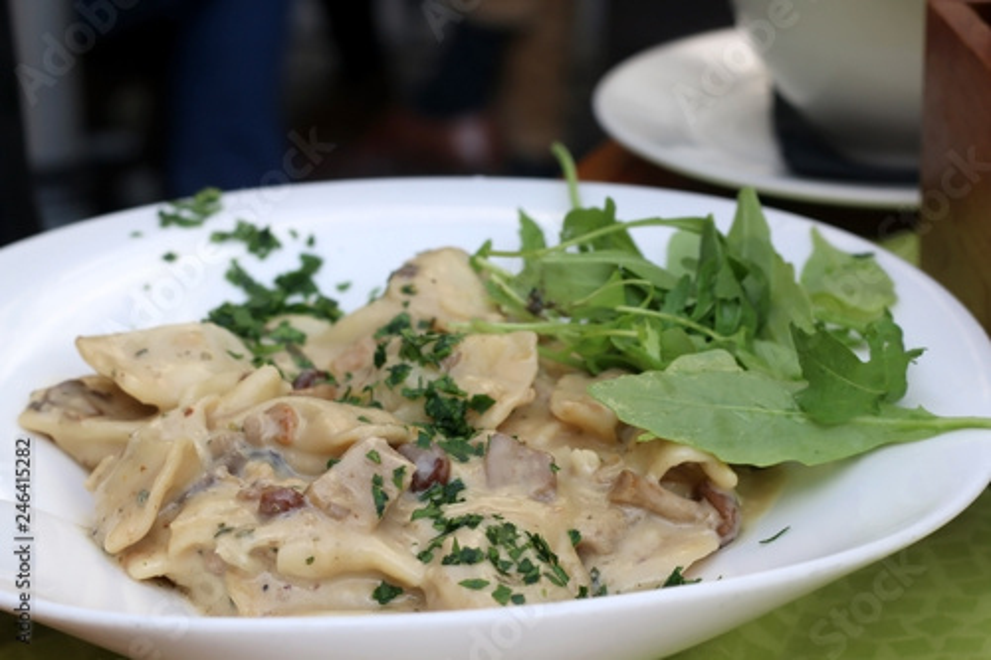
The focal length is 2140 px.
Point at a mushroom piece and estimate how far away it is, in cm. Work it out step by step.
Pixel: (86, 417)
Endpoints: (22, 413), (147, 421)
Span in pixels = sqrt((147 - 22)**2 + (421 - 413)**2) = 125 px
Physical span ~ 3.2 cm
Distance = focal length * physical span / span in pixels = 2140 * 3.2 / 125 = 54.8 cm
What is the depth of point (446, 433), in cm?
53.8
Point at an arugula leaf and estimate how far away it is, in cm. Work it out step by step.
Pixel: (851, 375)
Endpoints: (795, 395), (920, 351)
Span in pixels = sqrt((920 - 795)**2 + (395 - 351)**2) = 133 px
Physical span ~ 3.2 cm
Distance = focal length * physical span / span in pixels = 2140 * 3.2 / 133 = 51.5 cm
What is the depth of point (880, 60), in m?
0.717
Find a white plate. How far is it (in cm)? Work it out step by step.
Pixel: (716, 121)
Endpoints: (613, 70), (914, 205)
Span in pixels = sqrt((914 - 613)**2 + (205 - 70)**2) = 330 px
Physical span ~ 12.4 cm
Distance = focal length * physical span / span in pixels = 2140 * 12.4 / 330 = 80.4 cm
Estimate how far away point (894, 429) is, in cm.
51.7
